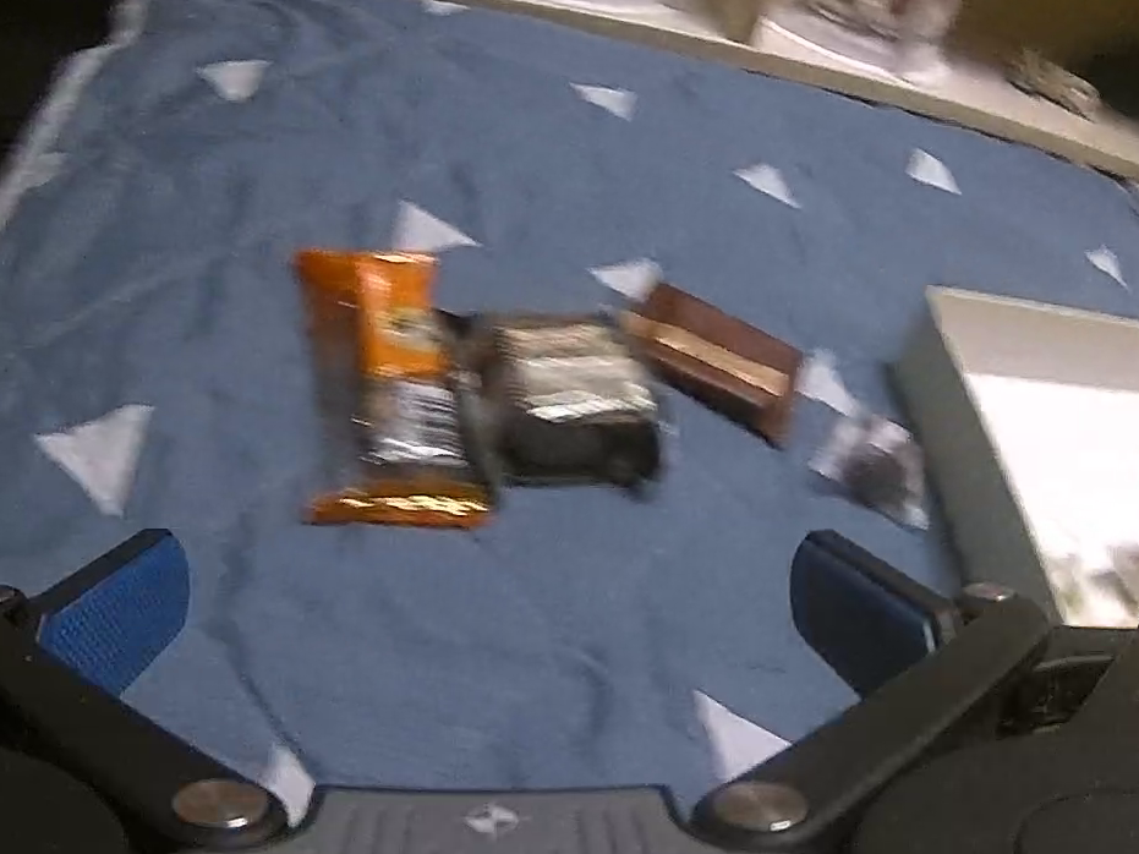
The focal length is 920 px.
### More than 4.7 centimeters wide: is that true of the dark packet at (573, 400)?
yes

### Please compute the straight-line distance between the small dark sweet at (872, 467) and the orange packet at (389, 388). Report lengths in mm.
208

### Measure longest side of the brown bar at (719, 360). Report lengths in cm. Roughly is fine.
8

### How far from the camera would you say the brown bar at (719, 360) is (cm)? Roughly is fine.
39

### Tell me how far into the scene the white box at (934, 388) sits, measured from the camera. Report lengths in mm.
395

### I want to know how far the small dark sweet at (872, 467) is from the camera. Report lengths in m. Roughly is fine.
0.36

